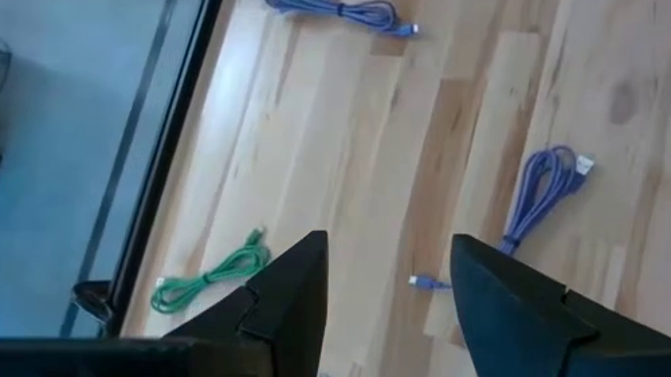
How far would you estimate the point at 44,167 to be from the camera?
2.285 meters

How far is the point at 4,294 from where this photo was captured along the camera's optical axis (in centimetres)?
223.0

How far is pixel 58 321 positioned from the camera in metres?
1.998

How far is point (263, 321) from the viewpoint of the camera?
0.064 metres

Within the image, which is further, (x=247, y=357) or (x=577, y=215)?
(x=577, y=215)

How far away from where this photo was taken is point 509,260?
0.087 m

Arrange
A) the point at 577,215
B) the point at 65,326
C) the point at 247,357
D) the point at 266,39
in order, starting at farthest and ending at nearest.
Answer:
the point at 65,326, the point at 266,39, the point at 577,215, the point at 247,357

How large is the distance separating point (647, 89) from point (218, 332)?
388 millimetres

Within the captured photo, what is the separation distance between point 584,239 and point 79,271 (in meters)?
2.175

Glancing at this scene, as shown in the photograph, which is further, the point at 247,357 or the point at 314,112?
the point at 314,112

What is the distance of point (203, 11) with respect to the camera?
0.563 meters

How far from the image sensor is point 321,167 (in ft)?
1.491

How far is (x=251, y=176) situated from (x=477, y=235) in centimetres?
25.6

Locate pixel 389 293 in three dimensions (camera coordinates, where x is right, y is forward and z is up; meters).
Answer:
(0.050, 0.397, -0.095)

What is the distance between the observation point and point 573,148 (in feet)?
1.139

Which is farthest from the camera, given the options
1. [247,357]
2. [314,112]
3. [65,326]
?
[65,326]

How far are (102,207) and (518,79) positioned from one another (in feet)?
6.732

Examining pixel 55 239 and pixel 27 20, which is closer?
pixel 55 239

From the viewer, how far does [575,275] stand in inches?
13.02

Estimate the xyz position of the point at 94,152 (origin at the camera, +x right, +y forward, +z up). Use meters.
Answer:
(-1.159, 2.117, 0.175)

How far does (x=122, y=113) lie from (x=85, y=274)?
0.756 meters

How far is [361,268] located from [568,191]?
0.192 metres

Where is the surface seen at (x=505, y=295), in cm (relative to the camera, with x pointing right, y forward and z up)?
(2.9, 7.4, -1.8)
